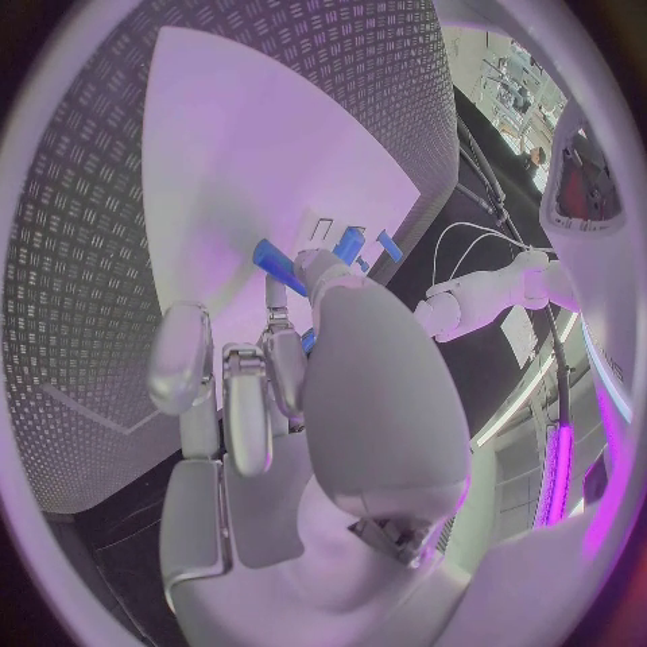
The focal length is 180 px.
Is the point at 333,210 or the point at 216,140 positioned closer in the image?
the point at 216,140

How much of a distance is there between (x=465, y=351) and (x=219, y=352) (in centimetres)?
118.4

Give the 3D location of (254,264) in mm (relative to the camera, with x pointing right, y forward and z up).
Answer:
(-49, 134, 36)

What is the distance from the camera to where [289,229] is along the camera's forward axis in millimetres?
135

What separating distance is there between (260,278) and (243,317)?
0.04 m

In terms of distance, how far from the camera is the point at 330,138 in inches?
3.84

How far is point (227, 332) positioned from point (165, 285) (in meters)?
0.08

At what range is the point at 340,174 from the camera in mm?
128

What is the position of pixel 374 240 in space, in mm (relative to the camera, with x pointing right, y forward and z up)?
(89, 269, 104)

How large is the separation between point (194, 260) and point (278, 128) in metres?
0.08

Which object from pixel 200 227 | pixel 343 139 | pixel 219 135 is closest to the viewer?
pixel 219 135

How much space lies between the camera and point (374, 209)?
0.669 feet

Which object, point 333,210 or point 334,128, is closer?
point 334,128

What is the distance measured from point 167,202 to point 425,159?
310 millimetres

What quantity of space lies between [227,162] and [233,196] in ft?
0.06

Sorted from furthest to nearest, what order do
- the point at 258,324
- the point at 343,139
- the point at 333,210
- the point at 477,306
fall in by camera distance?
1. the point at 477,306
2. the point at 258,324
3. the point at 333,210
4. the point at 343,139

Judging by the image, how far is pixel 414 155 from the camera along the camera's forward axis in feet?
0.59

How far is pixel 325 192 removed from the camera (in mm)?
132

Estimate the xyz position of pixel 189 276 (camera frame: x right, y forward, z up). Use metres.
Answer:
(-0.080, 0.096, 0.023)

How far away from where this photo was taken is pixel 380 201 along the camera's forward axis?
20.2cm

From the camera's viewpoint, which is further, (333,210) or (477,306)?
(477,306)

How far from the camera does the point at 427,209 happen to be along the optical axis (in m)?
0.41

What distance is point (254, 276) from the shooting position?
0.14 metres
